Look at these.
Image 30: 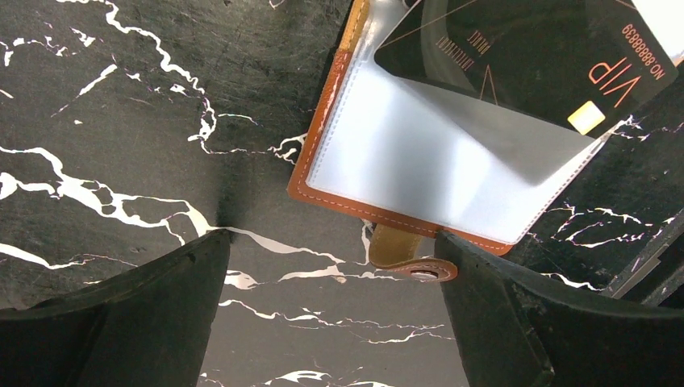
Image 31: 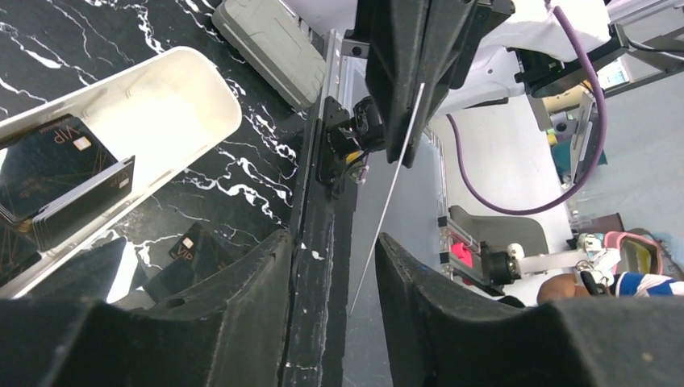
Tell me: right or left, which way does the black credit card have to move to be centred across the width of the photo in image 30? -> Left
